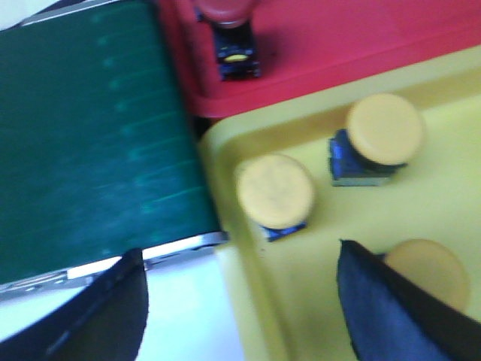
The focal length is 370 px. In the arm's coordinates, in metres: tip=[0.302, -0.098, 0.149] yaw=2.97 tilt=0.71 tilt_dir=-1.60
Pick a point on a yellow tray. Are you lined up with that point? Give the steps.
Yellow tray: at (281, 281)
Spot straight below the gripper: (269, 287)
Error right in the image ≈ 0.009 m
Error up in the image ≈ 0.004 m
Image right, in the arm's axes = (cos(yaw), sin(yaw)) = (cos(2.97), sin(2.97)) = (-0.985, 0.171)
Image up, in the arm's axes = (-sin(yaw), cos(yaw)) = (-0.171, -0.985)
Move = error right * image right + error up * image up = 0.009 * (-0.985, 0.171) + 0.004 * (-0.171, -0.985) = (-0.010, -0.002) m
New position = tip + move = (0.302, -0.098) + (-0.010, -0.002) = (0.292, -0.100) m
Length of the move = sqrt((-0.010)^2 + (-0.002)^2) = 0.010 m
Lined up (within 0.02 m)? 0.010 < 0.02, so yes
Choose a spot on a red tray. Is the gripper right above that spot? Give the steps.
Red tray: at (318, 45)
Spot straight below the gripper: (269, 287)
Error right in the image ≈ 0.050 m
Error up in the image ≈ 0.181 m
Image right, in the arm's axes = (cos(yaw), sin(yaw)) = (cos(2.97), sin(2.97)) = (-0.985, 0.171)
Image up, in the arm's axes = (-sin(yaw), cos(yaw)) = (-0.171, -0.985)
Move = error right * image right + error up * image up = 0.050 * (-0.985, 0.171) + 0.181 * (-0.171, -0.985) = (-0.080, -0.170) m
New position = tip + move = (0.302, -0.098) + (-0.080, -0.170) = (0.222, -0.268) m
Length of the move = sqrt((-0.080)^2 + (-0.170)^2) = 0.188 m
Lined up (within 0.02 m)? 0.188 >= 0.02, so no
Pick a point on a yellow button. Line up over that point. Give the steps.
Yellow button: at (386, 127)
Spot straight below the gripper: (269, 287)
Error right in the image ≈ 0.069 m
Error up in the image ≈ 0.073 m
Image right, in the arm's axes = (cos(yaw), sin(yaw)) = (cos(2.97), sin(2.97)) = (-0.985, 0.171)
Image up, in the arm's axes = (-sin(yaw), cos(yaw)) = (-0.171, -0.985)
Move = error right * image right + error up * image up = 0.069 * (-0.985, 0.171) + 0.073 * (-0.171, -0.985) = (-0.080, -0.060) m
New position = tip + move = (0.302, -0.098) + (-0.080, -0.060) = (0.222, -0.158) m
Length of the move = sqrt((-0.080)^2 + (-0.060)^2) = 0.100 m
Lined up to begin with (within 0.02 m)? 0.100 >= 0.02, so no
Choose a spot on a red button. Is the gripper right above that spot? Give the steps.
Red button: at (216, 10)
Spot straight below the gripper: (269, 287)
Error right in the image ≈ -0.018 m
Error up in the image ≈ 0.154 m
Image right, in the arm's axes = (cos(yaw), sin(yaw)) = (cos(2.97), sin(2.97)) = (-0.985, 0.171)
Image up, in the arm's axes = (-sin(yaw), cos(yaw)) = (-0.171, -0.985)
Move = error right * image right + error up * image up = -0.018 * (-0.985, 0.171) + 0.154 * (-0.171, -0.985) = (-0.009, -0.155) m
New position = tip + move = (0.302, -0.098) + (-0.009, -0.155) = (0.293, -0.253) m
Length of the move = sqrt((-0.009)^2 + (-0.155)^2) = 0.155 m
Lined up (within 0.02 m)? 0.155 >= 0.02, so no
